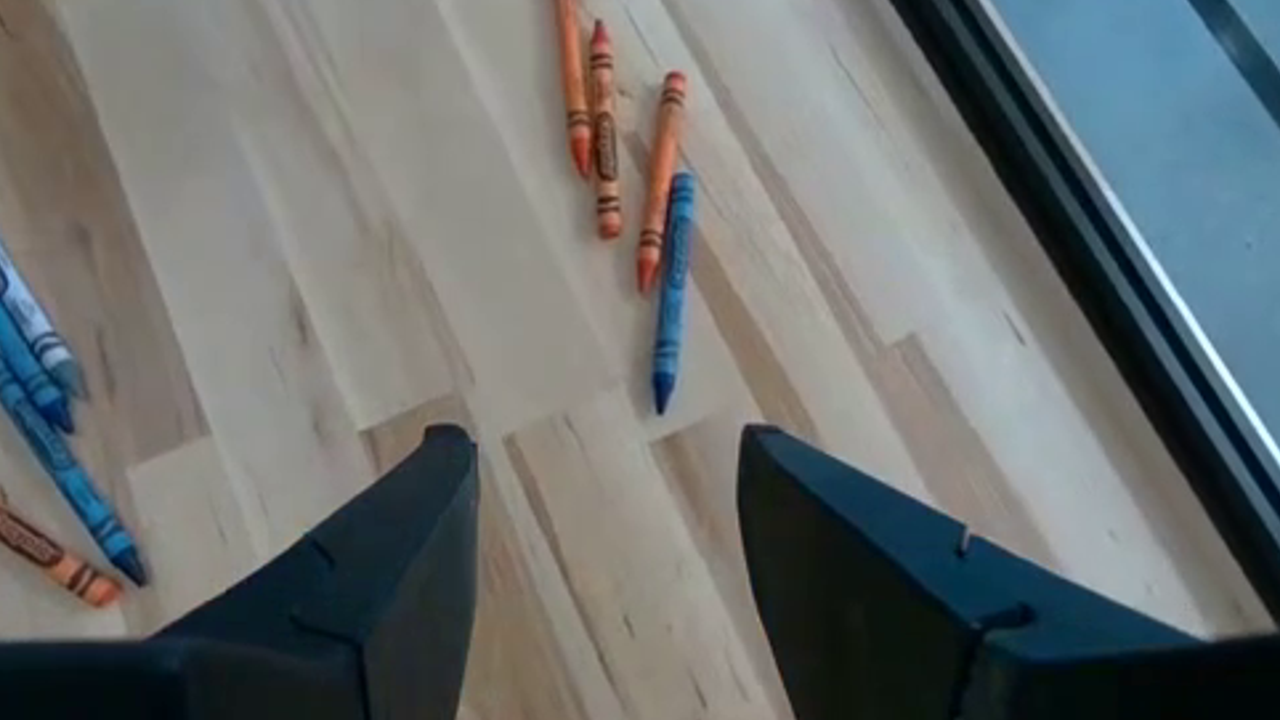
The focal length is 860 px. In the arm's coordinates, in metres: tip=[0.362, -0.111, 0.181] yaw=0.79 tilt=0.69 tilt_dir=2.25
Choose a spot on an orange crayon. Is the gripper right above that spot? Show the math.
Orange crayon: at (609, 211)
Where the gripper would land: (519, 548)
Gap right in the picture ≈ 0.031 m
Gap up in the picture ≈ 0.121 m
Picture right, in the arm's axes = (cos(yaw), sin(yaw)) = (cos(0.79), sin(0.79)) = (0.704, 0.710)
Picture up, in the arm's axes = (-sin(yaw), cos(yaw)) = (-0.710, 0.704)
Move = gap right × picture right + gap up × picture up = 0.031 × (0.704, 0.710) + 0.121 × (-0.710, 0.704) = (-0.064, 0.107) m
Goal = tip + move = (0.362, -0.111) + (-0.064, 0.107) = (0.298, -0.004) m
Distance to move = √((-0.064)² + 0.107²) = 0.125 m
Lined up (within 0.02 m)? 0.125 ≥ 0.02, so no
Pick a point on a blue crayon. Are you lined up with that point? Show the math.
Blue crayon: at (54, 455)
Where the gripper would land: (519, 548)
Gap right in the picture ≈ -0.151 m
Gap up in the picture ≈ 0.026 m
Picture right, in the arm's axes = (cos(yaw), sin(yaw)) = (cos(0.79), sin(0.79)) = (0.704, 0.710)
Picture up, in the arm's axes = (-sin(yaw), cos(yaw)) = (-0.710, 0.704)
Move = gap right × picture right + gap up × picture up = -0.151 × (0.704, 0.710) + 0.026 × (-0.710, 0.704) = (-0.125, -0.089) m
Goal = tip + move = (0.362, -0.111) + (-0.125, -0.089) = (0.237, -0.200) m
Distance to move = √((-0.125)² + (-0.089)²) = 0.153 m
Lined up (within 0.02 m)? 0.153 ≥ 0.02, so no
